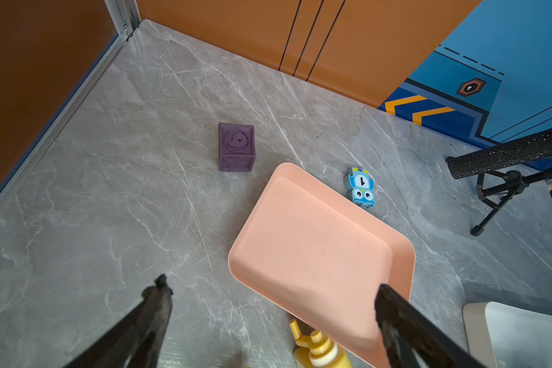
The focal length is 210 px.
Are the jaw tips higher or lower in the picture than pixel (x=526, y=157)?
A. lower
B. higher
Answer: A.
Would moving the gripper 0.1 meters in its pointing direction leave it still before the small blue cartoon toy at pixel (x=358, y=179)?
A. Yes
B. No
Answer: A.
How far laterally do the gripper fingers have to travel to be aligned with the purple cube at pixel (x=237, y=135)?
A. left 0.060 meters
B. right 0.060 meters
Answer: A.
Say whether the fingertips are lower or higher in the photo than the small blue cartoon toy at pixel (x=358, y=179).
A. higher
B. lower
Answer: B.
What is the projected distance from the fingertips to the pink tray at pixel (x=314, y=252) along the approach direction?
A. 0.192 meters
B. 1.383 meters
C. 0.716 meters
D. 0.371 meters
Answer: A.
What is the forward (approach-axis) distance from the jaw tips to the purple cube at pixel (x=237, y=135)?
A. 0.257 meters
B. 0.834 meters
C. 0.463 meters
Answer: A.
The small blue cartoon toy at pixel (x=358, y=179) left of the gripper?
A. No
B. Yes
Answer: A.
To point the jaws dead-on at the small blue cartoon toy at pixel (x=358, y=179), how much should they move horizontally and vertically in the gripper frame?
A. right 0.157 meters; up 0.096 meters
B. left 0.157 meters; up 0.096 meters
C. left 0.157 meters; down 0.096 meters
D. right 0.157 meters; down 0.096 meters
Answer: D.
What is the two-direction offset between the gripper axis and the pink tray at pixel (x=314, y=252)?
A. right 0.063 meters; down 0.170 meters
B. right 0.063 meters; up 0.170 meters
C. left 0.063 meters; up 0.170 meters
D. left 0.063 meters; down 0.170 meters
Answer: A.
